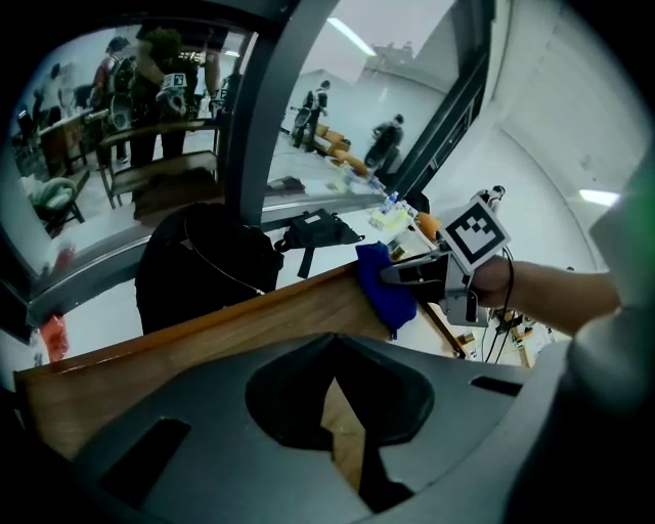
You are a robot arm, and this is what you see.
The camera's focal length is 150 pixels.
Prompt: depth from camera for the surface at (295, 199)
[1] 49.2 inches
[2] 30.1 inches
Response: 2

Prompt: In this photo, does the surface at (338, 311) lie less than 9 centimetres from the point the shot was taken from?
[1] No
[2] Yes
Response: 1

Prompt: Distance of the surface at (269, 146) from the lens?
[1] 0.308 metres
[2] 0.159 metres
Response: 1

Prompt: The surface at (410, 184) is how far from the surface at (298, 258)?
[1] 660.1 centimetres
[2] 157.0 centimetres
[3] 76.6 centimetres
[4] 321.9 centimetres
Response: 2

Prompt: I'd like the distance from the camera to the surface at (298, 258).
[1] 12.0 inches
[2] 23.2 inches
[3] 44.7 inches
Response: 2

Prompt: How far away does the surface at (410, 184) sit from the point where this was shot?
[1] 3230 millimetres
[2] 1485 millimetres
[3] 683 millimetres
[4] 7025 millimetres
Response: 2

